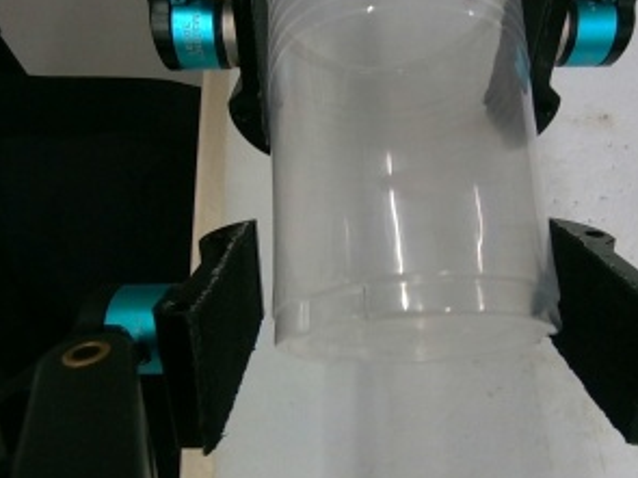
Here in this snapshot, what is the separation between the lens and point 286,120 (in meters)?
0.084

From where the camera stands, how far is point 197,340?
0.228 feet

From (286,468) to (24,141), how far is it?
1.181ft

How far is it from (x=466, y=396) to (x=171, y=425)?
0.163 meters

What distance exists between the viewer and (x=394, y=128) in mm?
75

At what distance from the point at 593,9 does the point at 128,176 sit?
0.363 meters

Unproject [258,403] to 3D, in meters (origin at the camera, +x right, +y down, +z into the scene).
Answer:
(-0.026, 0.071, 0.207)

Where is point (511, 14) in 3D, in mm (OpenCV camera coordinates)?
(35, -41, 82)

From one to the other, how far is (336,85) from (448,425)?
172 mm

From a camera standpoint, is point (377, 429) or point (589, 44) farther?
point (377, 429)

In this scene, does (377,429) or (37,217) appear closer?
(377,429)

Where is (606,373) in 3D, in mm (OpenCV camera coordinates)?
(47, 22, 74)

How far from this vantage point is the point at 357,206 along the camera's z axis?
0.074 meters

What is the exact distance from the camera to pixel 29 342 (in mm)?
360

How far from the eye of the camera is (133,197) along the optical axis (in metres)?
0.387

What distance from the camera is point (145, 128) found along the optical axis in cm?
46.5

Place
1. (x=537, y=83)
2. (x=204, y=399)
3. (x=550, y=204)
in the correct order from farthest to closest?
(x=550, y=204)
(x=537, y=83)
(x=204, y=399)

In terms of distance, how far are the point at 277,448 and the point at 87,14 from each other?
3.704ft

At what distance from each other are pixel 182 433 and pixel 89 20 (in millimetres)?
1183

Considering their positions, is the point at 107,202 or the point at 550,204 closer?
the point at 550,204

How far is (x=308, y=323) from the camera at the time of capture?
7.5 cm

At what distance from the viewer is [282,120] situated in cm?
8.5

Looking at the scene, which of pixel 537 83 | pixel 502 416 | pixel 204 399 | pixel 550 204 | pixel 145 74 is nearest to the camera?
pixel 204 399
